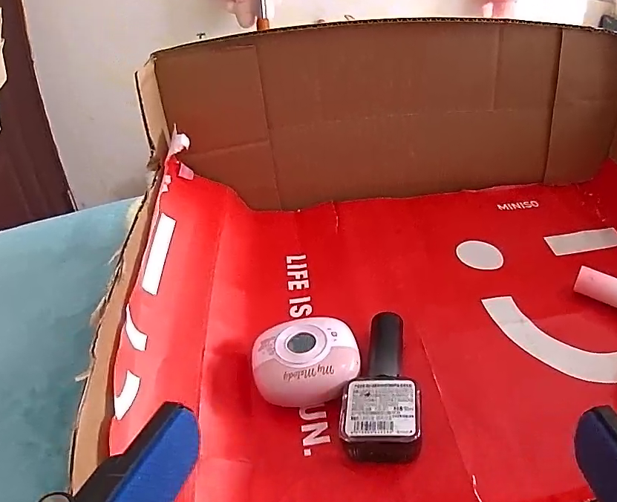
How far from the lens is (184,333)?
9.09 inches

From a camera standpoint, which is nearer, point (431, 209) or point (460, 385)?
point (460, 385)

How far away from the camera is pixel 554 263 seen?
274 millimetres

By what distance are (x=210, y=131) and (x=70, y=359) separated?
177 mm

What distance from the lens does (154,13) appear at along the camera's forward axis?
3.706 ft

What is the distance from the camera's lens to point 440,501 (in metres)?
0.162

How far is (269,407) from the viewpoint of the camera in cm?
21.3

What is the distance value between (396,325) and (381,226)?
0.358 feet

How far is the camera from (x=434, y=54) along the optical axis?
28.0 cm

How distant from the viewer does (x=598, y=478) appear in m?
0.081

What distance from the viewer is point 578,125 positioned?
311 millimetres

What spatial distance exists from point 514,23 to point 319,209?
197 mm

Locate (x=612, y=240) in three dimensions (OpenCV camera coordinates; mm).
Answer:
(223, -10, 285)

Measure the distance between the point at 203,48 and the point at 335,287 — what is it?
6.94 inches

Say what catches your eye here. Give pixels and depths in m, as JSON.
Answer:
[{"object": "pink round gadget", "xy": [304, 362], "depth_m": 0.203}, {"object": "cardboard tray", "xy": [411, 116], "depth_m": 0.308}, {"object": "dark nail polish bottle", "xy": [382, 406], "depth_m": 0.184}]

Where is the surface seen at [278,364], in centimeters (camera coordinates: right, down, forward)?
(-1.5, 5.1, 20.5)

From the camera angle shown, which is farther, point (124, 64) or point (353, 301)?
point (124, 64)

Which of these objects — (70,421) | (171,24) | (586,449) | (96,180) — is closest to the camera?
(586,449)
